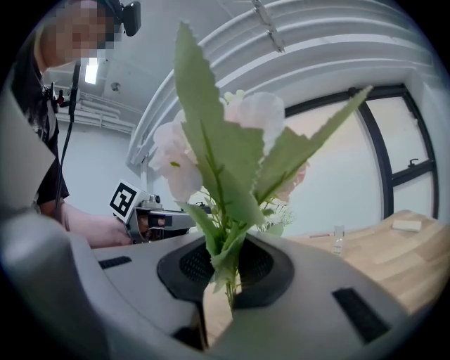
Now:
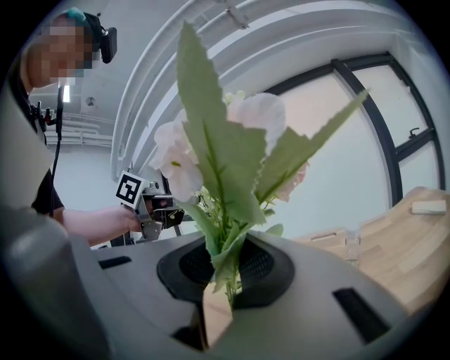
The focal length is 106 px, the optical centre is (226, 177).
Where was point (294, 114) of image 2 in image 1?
[309, 133]
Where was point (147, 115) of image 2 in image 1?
[177, 112]
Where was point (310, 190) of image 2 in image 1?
[313, 199]
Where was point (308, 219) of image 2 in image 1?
[308, 224]
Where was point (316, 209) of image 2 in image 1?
[316, 217]
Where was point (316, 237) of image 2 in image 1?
[313, 236]
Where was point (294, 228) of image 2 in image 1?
[295, 230]
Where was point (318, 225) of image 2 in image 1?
[315, 230]
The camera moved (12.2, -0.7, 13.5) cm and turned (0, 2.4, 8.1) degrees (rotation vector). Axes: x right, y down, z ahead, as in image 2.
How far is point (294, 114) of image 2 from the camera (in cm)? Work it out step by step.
Same point in image 1: (309, 133)
Lens distortion: too large to triangulate
Depth by eye ≈ 69.3 cm
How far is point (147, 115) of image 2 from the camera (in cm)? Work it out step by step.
Same point in image 1: (177, 112)
Lens distortion: too large to triangulate
Depth by eye ≈ 83.9 cm
